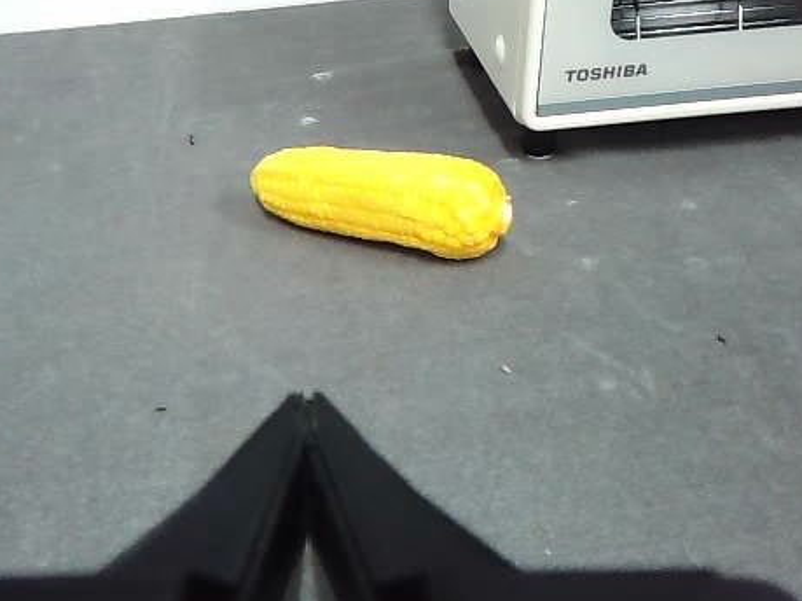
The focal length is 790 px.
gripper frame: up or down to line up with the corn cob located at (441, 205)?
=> down
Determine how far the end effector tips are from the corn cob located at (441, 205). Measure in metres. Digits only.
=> 0.234
